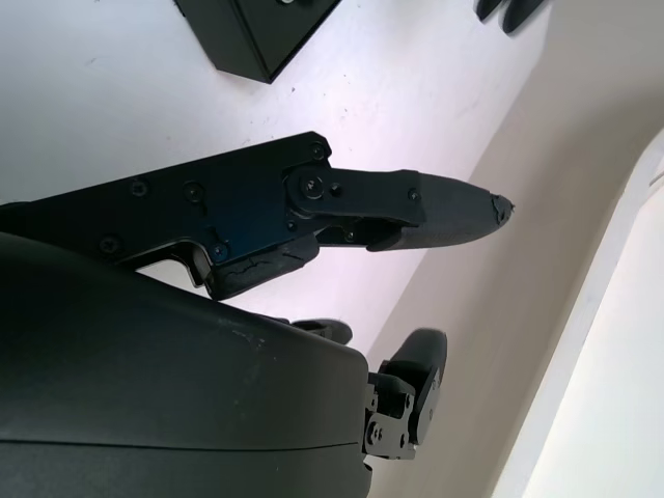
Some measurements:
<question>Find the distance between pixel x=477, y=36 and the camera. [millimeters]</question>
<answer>Looks like 508 millimeters.</answer>
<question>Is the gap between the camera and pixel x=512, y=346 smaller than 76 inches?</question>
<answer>Yes</answer>
